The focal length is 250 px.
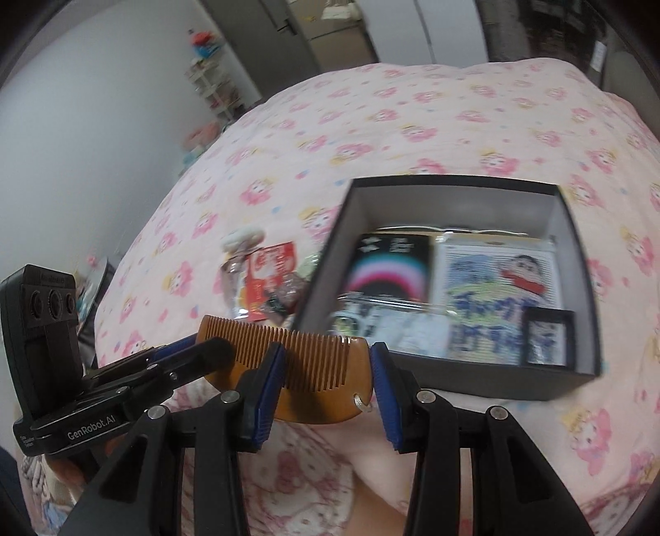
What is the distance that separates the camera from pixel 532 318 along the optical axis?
0.205m

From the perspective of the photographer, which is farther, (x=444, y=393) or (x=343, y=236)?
(x=343, y=236)

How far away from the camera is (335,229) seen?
0.302 m

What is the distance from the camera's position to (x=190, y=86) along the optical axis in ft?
5.240

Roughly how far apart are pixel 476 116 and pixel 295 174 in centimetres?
48.5

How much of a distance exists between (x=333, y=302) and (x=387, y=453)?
0.186m

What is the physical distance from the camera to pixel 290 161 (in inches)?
23.63

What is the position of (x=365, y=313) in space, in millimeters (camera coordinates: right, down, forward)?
(43, 34, 281)

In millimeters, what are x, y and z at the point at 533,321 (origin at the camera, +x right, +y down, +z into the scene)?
(220, 42, 203)

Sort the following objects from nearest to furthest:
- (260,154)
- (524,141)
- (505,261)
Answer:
(505,261) → (524,141) → (260,154)

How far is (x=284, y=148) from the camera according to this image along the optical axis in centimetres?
64.1

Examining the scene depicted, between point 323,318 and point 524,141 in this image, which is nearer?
point 323,318

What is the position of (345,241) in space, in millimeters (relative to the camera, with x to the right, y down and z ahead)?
(24, -53, 325)

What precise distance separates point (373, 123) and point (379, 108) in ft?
0.336

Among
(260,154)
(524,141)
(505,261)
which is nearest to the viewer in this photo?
(505,261)

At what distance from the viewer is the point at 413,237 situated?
1.055 feet

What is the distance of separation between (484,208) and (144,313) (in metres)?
0.694

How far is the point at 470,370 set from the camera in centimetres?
17.3

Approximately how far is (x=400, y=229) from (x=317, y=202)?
0.594 feet

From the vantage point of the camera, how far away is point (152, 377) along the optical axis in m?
0.101

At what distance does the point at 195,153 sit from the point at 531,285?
2.274 m

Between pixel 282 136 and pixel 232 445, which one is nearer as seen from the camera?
pixel 232 445

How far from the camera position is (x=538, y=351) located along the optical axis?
18.8 cm
